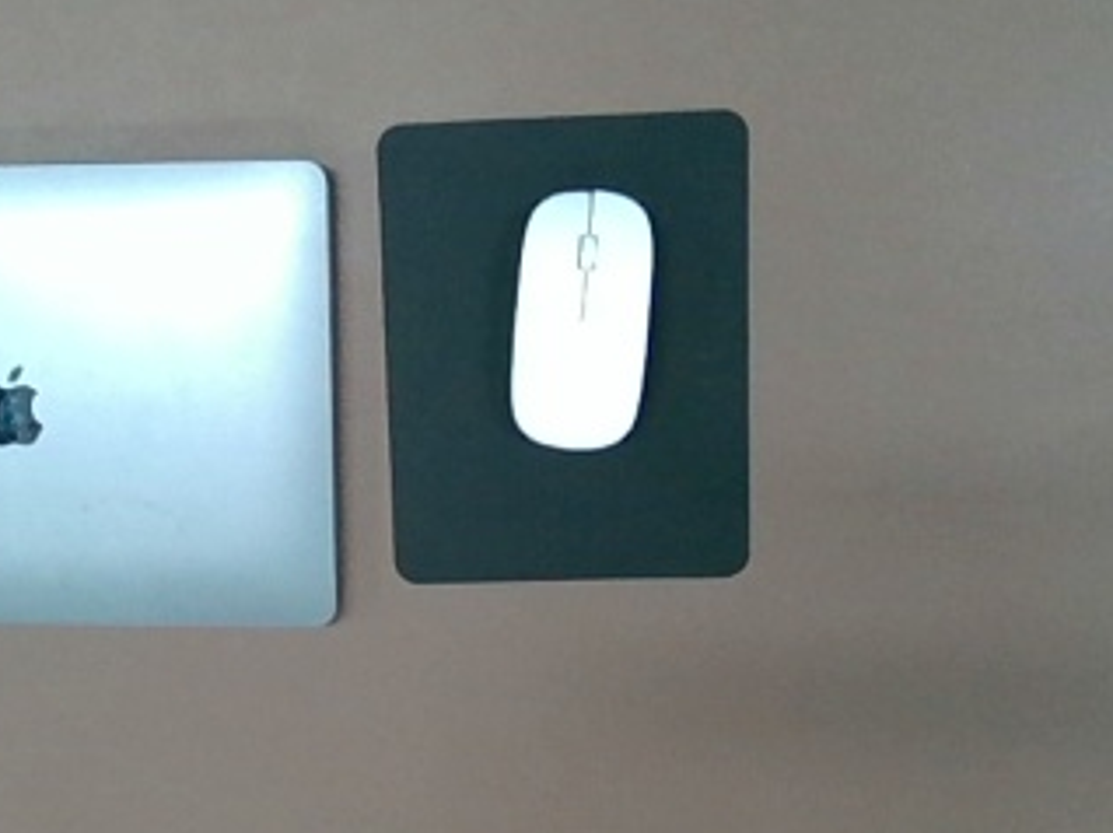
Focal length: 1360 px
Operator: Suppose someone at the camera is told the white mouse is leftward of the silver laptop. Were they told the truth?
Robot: no
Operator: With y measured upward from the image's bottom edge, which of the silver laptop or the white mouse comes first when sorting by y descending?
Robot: the white mouse
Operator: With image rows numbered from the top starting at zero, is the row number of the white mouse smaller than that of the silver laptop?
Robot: yes
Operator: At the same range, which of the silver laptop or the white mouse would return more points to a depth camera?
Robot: the silver laptop
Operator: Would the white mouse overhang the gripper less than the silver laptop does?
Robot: yes
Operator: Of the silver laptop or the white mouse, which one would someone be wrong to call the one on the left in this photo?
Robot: the white mouse
